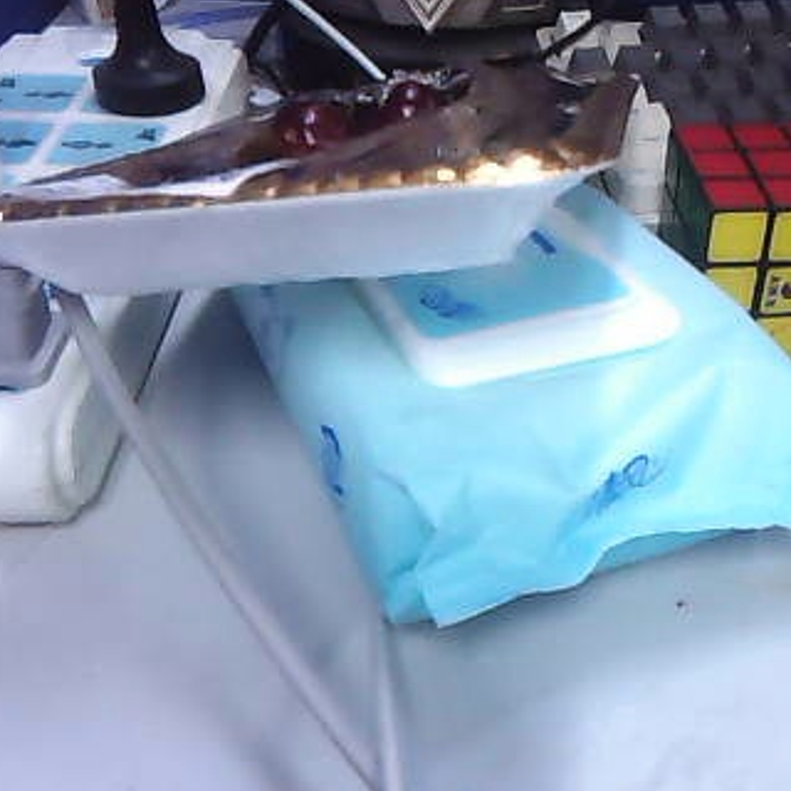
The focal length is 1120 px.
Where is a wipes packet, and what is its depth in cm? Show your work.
Location: (574, 426)
Endpoints: (323, 471), (770, 338)
Span in the image = √((770 - 323)² + (471 - 338)²) = 466 px
True span ≈ 11.3 cm
Depth = focal length · true span / span in the image = 1120 · 11.3 / 466 = 27.2 cm
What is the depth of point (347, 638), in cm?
26.1
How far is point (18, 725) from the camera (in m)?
0.241
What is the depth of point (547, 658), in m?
0.258
